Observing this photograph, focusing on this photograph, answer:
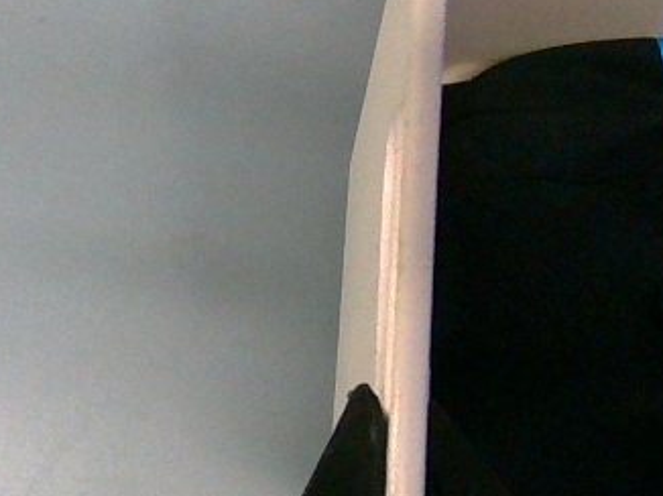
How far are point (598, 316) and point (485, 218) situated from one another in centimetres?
4.9

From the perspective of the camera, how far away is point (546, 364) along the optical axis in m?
0.266

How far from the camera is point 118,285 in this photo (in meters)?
0.350

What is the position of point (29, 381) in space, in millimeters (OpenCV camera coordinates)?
(-129, 57, 341)

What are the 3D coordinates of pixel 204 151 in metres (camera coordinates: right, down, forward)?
(-0.057, -0.043, 0.362)

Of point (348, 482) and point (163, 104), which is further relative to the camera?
point (163, 104)

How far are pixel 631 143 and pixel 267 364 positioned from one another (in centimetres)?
17.0

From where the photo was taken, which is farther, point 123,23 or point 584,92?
point 123,23

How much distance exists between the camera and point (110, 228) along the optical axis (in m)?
0.354

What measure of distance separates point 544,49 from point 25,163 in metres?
0.224

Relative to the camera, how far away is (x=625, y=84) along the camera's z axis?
280 mm

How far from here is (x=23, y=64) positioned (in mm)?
362

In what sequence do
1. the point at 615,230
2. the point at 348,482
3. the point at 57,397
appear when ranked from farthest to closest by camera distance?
the point at 57,397
the point at 615,230
the point at 348,482

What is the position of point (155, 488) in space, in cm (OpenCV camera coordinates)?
(-7.4, 10.1, 33.7)

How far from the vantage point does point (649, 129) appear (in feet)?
0.912

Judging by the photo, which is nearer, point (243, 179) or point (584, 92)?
point (584, 92)

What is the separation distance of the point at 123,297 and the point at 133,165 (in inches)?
2.33

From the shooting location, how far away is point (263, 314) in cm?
35.2

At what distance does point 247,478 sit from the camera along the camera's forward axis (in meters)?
0.341

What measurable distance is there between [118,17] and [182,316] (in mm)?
140

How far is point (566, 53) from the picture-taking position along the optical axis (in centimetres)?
27.9

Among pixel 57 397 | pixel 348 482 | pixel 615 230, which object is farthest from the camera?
pixel 57 397

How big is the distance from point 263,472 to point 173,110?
0.538ft
